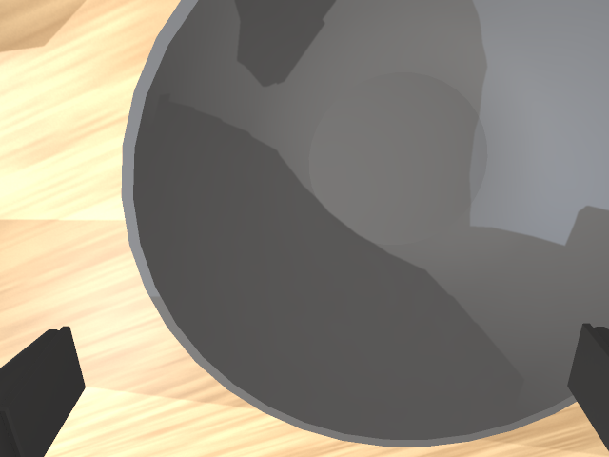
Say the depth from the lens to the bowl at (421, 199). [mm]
The depth is 185 mm.
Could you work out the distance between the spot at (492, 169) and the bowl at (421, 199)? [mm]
They're about 27 mm apart.
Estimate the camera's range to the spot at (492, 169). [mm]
About 180 mm.
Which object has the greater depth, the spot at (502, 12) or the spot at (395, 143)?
The spot at (395, 143) lies farther out.
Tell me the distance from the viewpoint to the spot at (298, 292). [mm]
Somewhere near 186 mm.
